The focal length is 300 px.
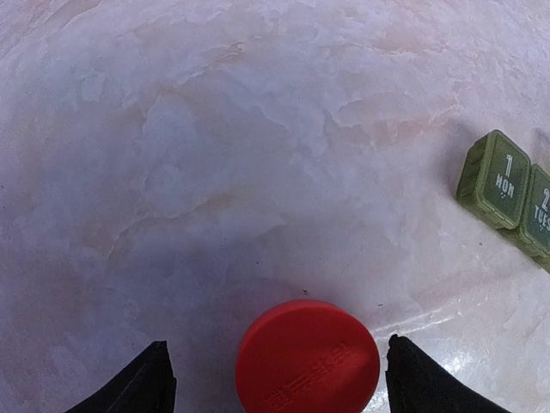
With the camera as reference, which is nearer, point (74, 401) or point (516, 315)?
point (74, 401)

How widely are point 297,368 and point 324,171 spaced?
0.254 ft

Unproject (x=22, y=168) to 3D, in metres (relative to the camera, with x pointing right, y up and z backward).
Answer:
(-0.128, 0.020, -0.115)

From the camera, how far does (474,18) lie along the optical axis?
0.521 ft

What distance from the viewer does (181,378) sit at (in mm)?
105

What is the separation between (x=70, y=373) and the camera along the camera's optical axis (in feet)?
0.326

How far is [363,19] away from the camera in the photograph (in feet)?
0.477

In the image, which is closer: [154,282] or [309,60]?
[154,282]

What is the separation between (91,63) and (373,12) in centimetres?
16.1

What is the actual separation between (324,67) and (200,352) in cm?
13.8

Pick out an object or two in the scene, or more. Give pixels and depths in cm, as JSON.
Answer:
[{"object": "red cap", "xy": [308, 358], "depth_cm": 8.9}]

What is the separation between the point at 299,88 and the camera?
132mm

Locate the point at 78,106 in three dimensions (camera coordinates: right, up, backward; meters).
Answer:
(-0.098, 0.050, -0.123)

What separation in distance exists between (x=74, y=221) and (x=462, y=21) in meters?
0.260

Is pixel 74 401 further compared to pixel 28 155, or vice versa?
pixel 28 155

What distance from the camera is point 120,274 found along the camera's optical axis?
111mm

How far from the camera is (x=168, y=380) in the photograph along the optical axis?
0.090 metres

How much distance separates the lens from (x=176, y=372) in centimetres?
10.5
